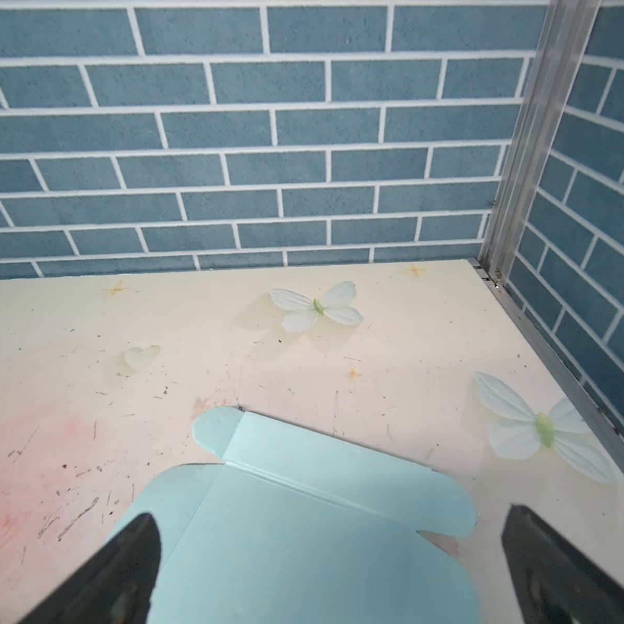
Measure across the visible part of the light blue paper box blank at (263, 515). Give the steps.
Physical size: about 22.8 cm
Edges: (125, 515), (476, 515)
Size in the image = 476 - 125 = 351 px
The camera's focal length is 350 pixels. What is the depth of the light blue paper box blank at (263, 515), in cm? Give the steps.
Depth = focal length * physical size / size in the image = 350 * 22.8 / 351 = 22.7 cm
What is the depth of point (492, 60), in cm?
38.5
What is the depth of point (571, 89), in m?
0.372
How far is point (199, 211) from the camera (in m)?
0.459
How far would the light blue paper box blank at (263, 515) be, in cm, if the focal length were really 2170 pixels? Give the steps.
Depth = focal length * physical size / size in the image = 2170 * 22.8 / 351 = 141.0 cm
